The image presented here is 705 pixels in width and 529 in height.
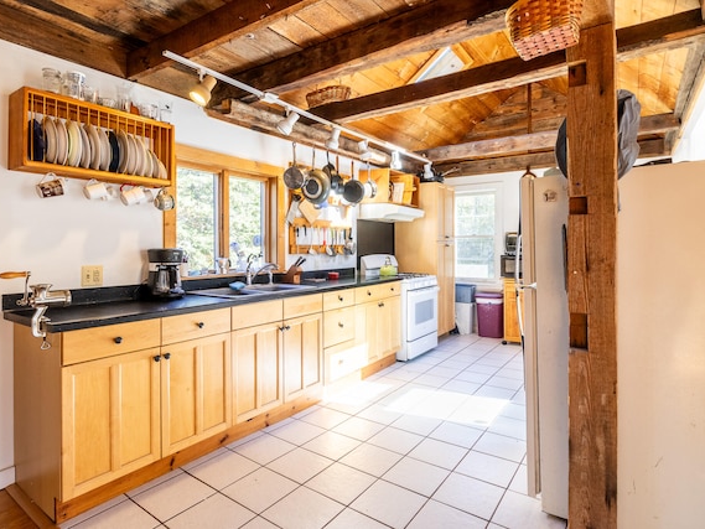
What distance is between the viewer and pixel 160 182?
2.52 meters

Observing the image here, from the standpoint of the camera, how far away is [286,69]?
2784 millimetres

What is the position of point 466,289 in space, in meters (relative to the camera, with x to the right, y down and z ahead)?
(1.64, 0.35, 5.86)

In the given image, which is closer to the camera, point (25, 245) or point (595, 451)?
point (595, 451)

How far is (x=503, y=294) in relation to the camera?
5378 millimetres

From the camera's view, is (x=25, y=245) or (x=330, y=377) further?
(x=330, y=377)

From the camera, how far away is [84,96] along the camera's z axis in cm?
229

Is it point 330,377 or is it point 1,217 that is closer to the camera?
point 1,217

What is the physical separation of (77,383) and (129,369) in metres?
0.22

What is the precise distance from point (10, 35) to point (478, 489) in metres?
3.34

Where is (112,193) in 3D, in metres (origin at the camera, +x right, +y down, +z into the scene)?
(-1.45, -0.43, 2.50)

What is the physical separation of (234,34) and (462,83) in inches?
66.5

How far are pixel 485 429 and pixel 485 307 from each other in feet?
9.51

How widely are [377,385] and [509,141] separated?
10.1 feet

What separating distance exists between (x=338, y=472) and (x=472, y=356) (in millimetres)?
2777

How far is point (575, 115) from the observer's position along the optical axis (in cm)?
150

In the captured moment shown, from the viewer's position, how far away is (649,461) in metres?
1.66

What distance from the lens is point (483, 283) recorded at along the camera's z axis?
5884 mm

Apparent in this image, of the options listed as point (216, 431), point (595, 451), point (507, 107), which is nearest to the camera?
point (595, 451)

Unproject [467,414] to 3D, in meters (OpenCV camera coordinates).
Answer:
(0.86, 1.11, 3.04)

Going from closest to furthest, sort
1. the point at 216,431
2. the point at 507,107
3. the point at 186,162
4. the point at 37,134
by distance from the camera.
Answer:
the point at 37,134 → the point at 216,431 → the point at 186,162 → the point at 507,107

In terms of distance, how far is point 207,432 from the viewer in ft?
7.88

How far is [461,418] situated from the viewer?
2.98 meters
